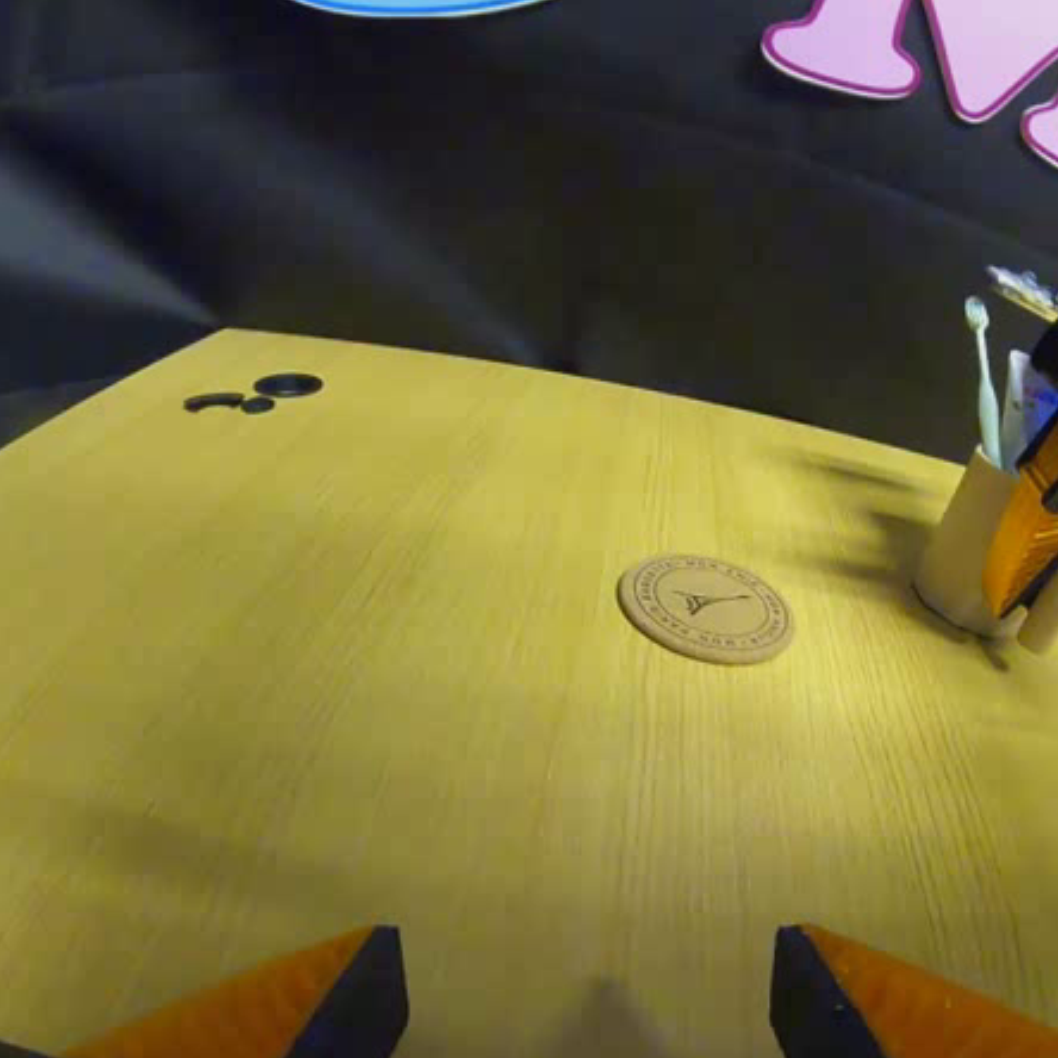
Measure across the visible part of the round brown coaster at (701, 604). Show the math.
Actual size ≈ 8.8 cm
Edge pixels: (620, 580), (790, 637)
Apparent size = √((790 - 620)² + (637 - 580)²) = 179 px
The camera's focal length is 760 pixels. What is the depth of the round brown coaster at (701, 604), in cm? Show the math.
Depth = focal length × actual size / apparent size = 760 × 8.8 / 179 = 37.4 cm
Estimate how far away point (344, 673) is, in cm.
28.2
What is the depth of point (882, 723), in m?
0.317
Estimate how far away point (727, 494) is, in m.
0.482
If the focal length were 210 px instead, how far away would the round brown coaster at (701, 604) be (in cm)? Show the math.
Depth = focal length × actual size / apparent size = 210 × 8.8 / 179 = 10.3 cm
